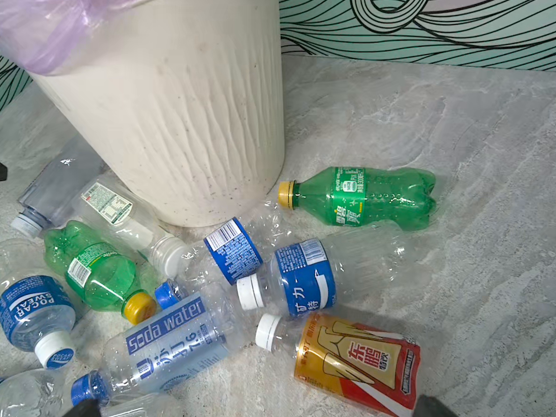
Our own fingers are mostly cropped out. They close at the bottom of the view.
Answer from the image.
What is the forward (approach-axis) distance from the jaw tips to the white cap seen at <54, 349> in meters? Digits only.
=> 0.166
On which side, left or right, of the fingers is the white-capped bottle seen at <35, 311>?
=> left
If I wanted my jaws lined up with the white cap seen at <54, 349>, how far would I slide sideways in meters?
=> left: 0.192
